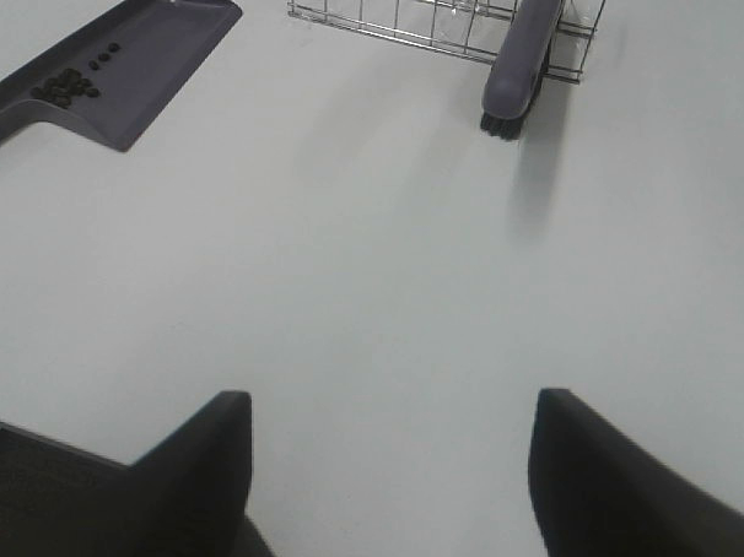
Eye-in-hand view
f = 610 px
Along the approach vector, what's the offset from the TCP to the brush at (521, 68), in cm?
32.5

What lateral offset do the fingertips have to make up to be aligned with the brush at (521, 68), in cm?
9.2 to the right

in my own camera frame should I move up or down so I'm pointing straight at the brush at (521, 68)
up

